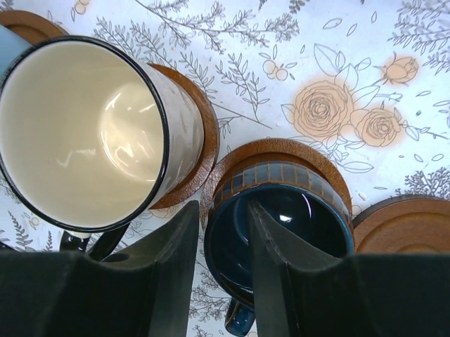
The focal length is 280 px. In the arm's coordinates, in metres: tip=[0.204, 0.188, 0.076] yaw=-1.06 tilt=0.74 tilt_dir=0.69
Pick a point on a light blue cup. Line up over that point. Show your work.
Light blue cup: at (13, 45)
Spot straight below the gripper: (222, 207)
Offset right in the image ≈ -0.141 m
Offset up in the image ≈ 0.095 m
Image right, in the arm's axes = (cos(yaw), sin(yaw)) = (cos(-1.06), sin(-1.06)) = (0.489, -0.872)
Image up, in the arm's axes = (-sin(yaw), cos(yaw)) = (0.872, 0.489)
Move = offset right × image right + offset up × image up = -0.141 × (0.489, -0.872) + 0.095 × (0.872, 0.489) = (0.014, 0.169) m
Target = tip + move = (0.204, 0.188) + (0.014, 0.169) = (0.218, 0.357) m
Distance to move = √(0.014² + 0.169²) = 0.170 m
Already lined up (within 0.02 m)? 0.170 ≥ 0.02, so no
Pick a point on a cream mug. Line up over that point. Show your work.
Cream mug: at (102, 135)
Spot straight below the gripper: (222, 207)
Offset right in the image ≈ -0.098 m
Offset up in the image ≈ 0.038 m
Image right, in the arm's axes = (cos(yaw), sin(yaw)) = (cos(-1.06), sin(-1.06)) = (0.489, -0.872)
Image up, in the arm's axes = (-sin(yaw), cos(yaw)) = (0.872, 0.489)
Move = offset right × image right + offset up × image up = -0.098 × (0.489, -0.872) + 0.038 × (0.872, 0.489) = (-0.015, 0.104) m
Target = tip + move = (0.204, 0.188) + (-0.015, 0.104) = (0.189, 0.292) m
Distance to move = √((-0.015)² + 0.104²) = 0.105 m
Already lined up (within 0.02 m)? 0.105 ≥ 0.02, so no
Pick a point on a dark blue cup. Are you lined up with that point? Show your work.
Dark blue cup: at (330, 231)
Spot straight below the gripper: (222, 207)
Offset right in the image ≈ 0.062 m
Offset up in the image ≈ -0.019 m
Image right, in the arm's axes = (cos(yaw), sin(yaw)) = (cos(-1.06), sin(-1.06)) = (0.489, -0.872)
Image up, in the arm's axes = (-sin(yaw), cos(yaw)) = (0.872, 0.489)
Move = offset right × image right + offset up × image up = 0.062 × (0.489, -0.872) + (-0.019) × (0.872, 0.489) = (0.014, -0.063) m
Target = tip + move = (0.204, 0.188) + (0.014, -0.063) = (0.218, 0.125) m
Distance to move = √(0.014² + (-0.063)²) = 0.065 m
Lined up (within 0.02 m)? 0.065 ≥ 0.02, so no
